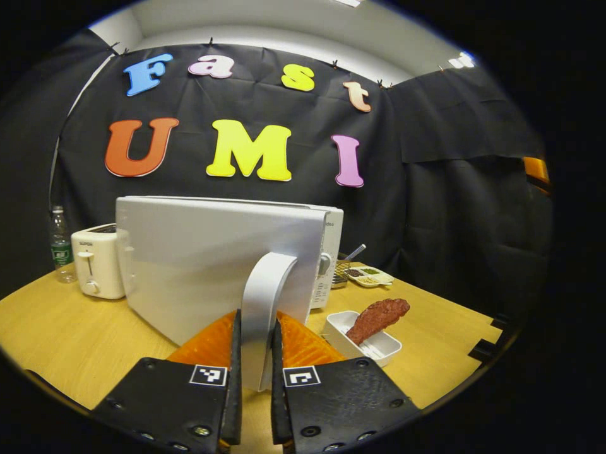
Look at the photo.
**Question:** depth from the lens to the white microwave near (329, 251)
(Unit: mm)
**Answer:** The depth is 382 millimetres.

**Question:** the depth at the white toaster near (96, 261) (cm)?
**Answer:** Roughly 22.3 centimetres from the viewpoint.

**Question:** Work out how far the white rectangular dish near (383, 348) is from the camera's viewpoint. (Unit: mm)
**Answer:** Roughly 246 millimetres from the viewpoint.

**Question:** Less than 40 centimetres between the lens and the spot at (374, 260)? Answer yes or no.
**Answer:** no

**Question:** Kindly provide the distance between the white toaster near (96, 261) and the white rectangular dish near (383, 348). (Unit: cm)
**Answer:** The distance is about 53.9 centimetres.

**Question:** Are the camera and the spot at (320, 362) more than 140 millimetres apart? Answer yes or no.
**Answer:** no

